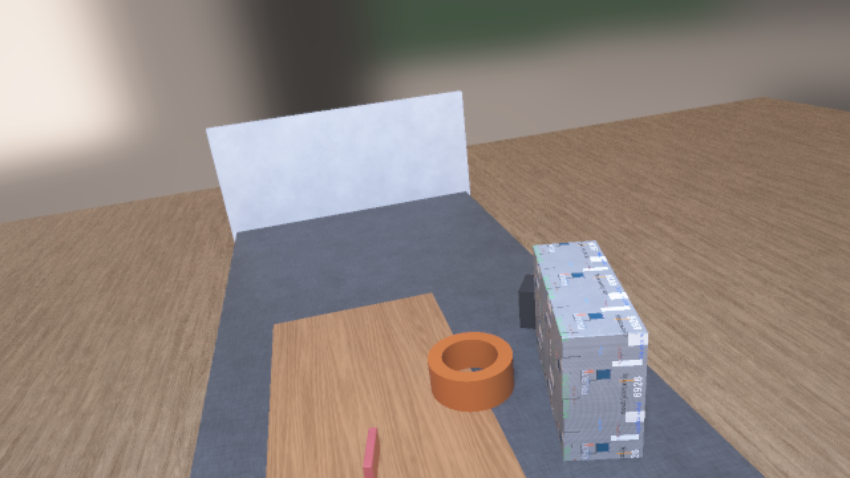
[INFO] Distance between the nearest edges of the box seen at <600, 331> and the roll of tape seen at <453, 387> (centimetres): 4.2 centimeters
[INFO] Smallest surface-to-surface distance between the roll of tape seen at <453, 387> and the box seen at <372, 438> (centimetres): 10.4 centimeters
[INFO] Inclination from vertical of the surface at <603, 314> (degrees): 90°
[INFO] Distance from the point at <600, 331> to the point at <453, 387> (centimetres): 22.5 centimeters
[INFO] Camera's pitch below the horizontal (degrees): 23°
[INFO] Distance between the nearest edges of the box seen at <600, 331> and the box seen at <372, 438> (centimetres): 21.3 centimeters
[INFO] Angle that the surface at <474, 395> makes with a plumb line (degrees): 0°
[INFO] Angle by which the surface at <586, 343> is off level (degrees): 88°
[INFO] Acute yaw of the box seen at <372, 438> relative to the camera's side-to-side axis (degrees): 89°
